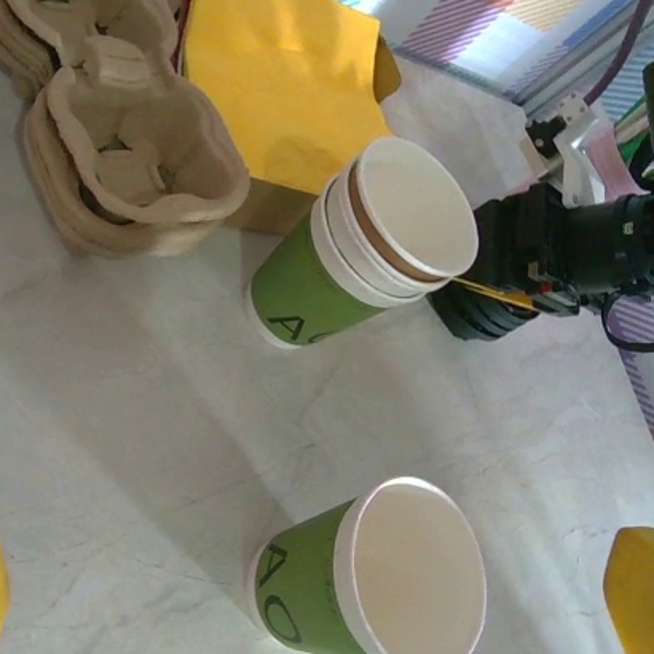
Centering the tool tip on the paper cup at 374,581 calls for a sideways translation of 1.5 in right.
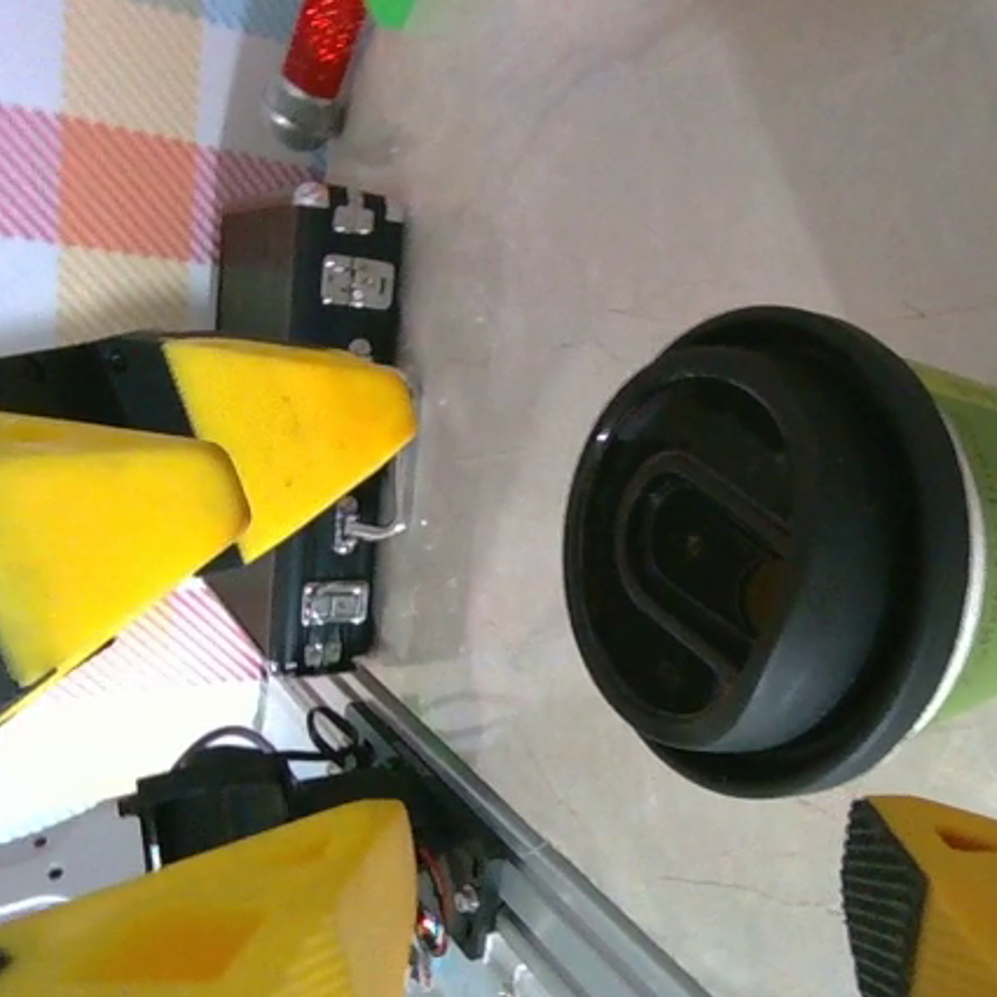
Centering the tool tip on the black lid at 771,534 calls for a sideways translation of 0.9 in right.
